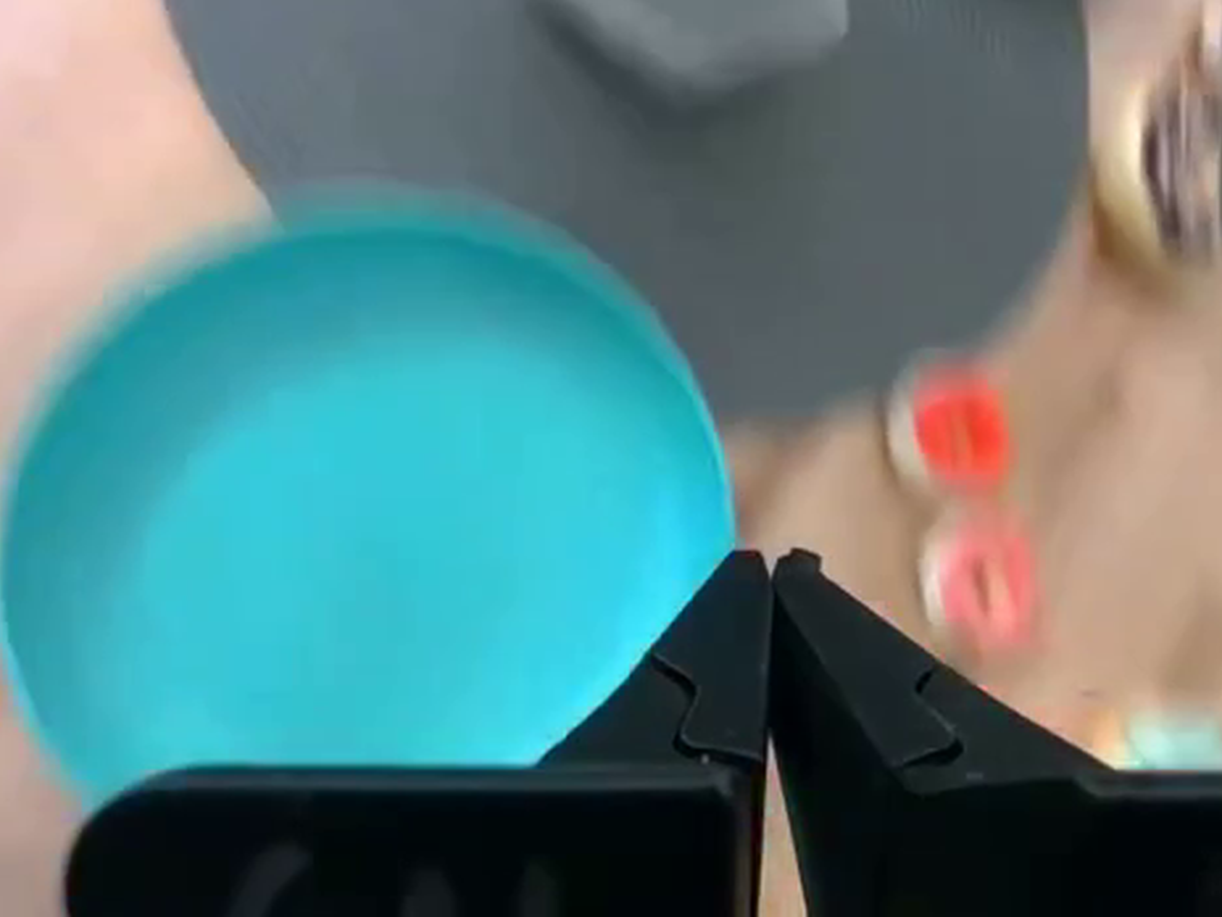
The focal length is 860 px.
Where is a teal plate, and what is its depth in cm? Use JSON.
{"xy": [367, 525], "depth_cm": 25.6}
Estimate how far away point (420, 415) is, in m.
0.264
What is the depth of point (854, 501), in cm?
32.4
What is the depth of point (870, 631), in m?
0.082
